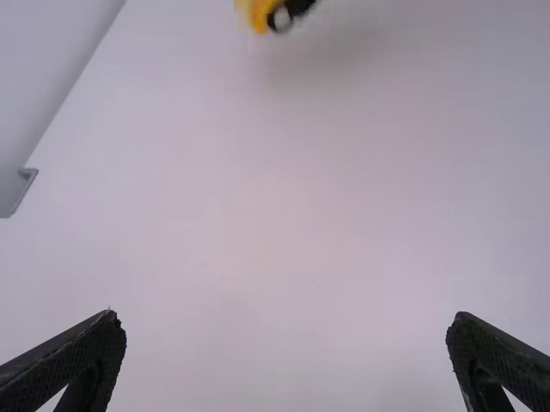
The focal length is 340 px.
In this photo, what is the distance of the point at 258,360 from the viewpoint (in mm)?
227

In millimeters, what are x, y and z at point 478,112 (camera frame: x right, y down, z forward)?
(156, -77, 265)

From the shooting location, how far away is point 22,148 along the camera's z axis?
0.426 meters

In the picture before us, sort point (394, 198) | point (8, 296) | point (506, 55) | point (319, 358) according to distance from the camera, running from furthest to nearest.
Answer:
point (8, 296)
point (506, 55)
point (394, 198)
point (319, 358)

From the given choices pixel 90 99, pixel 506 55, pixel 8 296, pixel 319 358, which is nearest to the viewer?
pixel 319 358

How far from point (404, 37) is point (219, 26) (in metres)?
0.230

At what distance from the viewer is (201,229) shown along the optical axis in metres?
0.289

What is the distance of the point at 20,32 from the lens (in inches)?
16.32

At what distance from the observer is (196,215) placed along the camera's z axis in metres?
0.297

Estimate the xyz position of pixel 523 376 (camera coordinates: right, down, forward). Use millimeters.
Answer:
(48, 33, 66)

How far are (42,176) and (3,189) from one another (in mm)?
65

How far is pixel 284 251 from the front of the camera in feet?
0.845

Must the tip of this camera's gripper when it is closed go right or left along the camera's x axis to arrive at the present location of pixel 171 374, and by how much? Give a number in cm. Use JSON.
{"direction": "left", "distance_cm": 8.0}

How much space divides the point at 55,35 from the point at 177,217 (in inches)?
14.17

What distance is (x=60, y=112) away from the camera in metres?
0.437

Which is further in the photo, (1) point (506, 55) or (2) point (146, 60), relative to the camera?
(2) point (146, 60)

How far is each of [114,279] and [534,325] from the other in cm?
30.8

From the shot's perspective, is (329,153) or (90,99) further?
(90,99)

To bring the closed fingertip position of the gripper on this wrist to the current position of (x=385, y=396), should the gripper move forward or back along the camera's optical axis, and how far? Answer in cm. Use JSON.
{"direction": "forward", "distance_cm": 10.3}

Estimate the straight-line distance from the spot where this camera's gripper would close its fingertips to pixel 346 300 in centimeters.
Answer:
14.3

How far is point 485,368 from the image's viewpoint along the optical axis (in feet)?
0.257

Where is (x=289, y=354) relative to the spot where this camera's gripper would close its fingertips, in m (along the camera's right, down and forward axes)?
(0.004, 0.063, 0.128)

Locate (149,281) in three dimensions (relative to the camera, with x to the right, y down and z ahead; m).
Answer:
(-0.111, 0.061, 0.280)

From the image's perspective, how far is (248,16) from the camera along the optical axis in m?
0.272

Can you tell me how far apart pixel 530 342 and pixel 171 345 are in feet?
0.766

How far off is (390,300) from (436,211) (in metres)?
0.073

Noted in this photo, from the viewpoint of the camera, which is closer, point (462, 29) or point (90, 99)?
point (462, 29)
